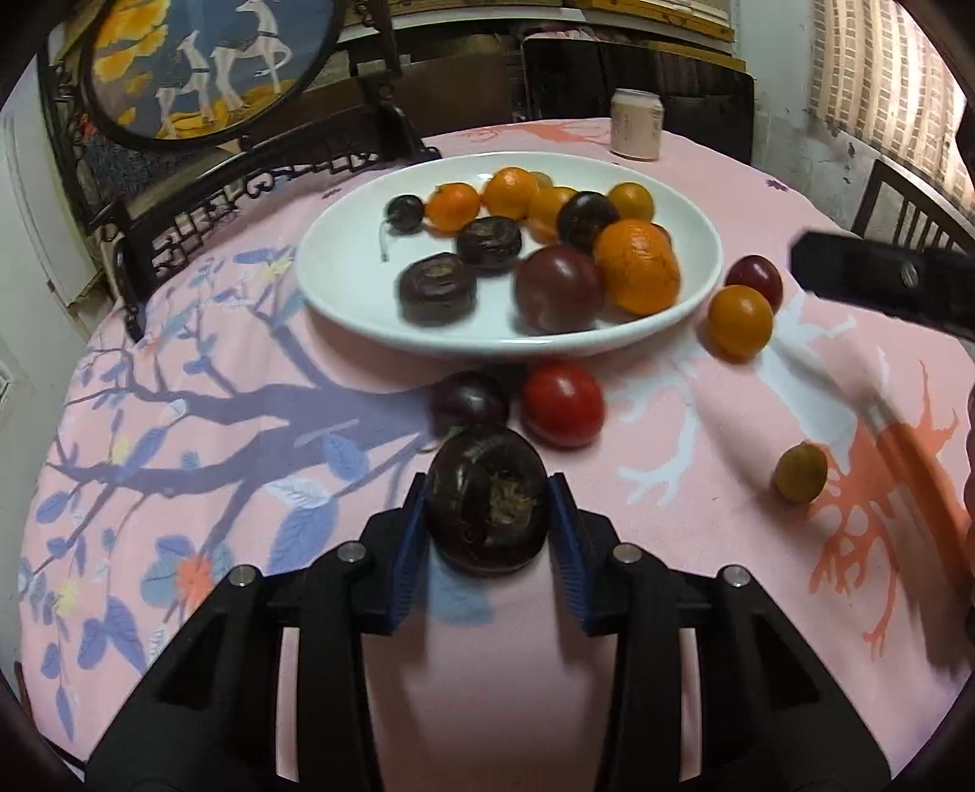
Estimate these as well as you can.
Would the dark passion fruit seen at (485, 499) be narrow enough to fit between fingers spread 2.4 cm apart?
Answer:
no
When the white plate seen at (342, 286) is moved to the dark passion fruit seen at (485, 499), is the motion up or down in the image?
Answer:
down
Okay, so there's the white plate seen at (342, 286). Is the dark passion fruit seen at (485, 499) farther from the camera than that, or closer?
Answer:
closer
